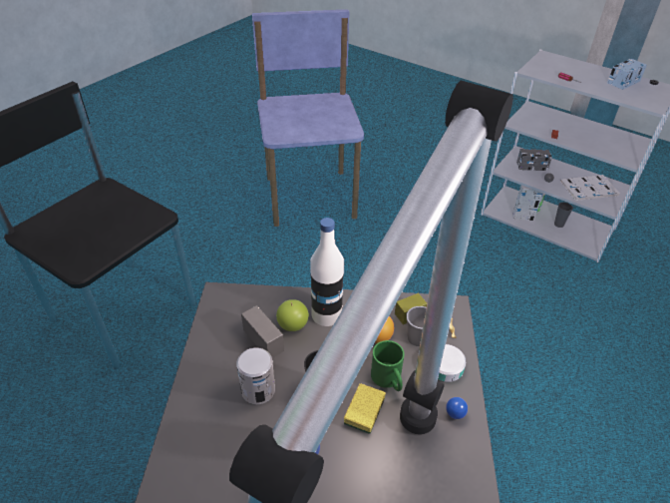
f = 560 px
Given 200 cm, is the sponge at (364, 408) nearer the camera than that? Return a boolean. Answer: True
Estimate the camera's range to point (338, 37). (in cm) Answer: 252.0 cm.
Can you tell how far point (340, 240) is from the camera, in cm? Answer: 262.3 cm.
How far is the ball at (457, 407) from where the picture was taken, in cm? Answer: 117.3 cm.
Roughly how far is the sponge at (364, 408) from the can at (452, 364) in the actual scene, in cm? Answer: 22.8 cm.
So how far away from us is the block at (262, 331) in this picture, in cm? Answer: 129.0 cm.
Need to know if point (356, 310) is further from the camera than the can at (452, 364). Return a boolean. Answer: False
